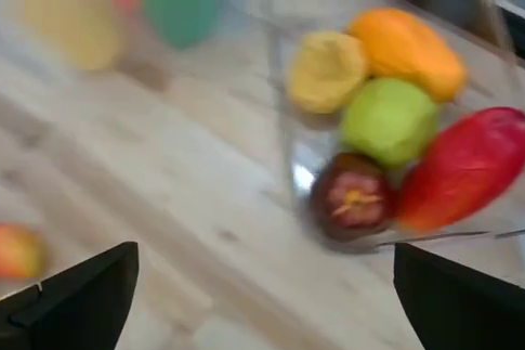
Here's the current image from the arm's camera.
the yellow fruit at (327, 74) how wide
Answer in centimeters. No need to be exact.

6 cm.

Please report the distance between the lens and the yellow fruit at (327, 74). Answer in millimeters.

302 mm.

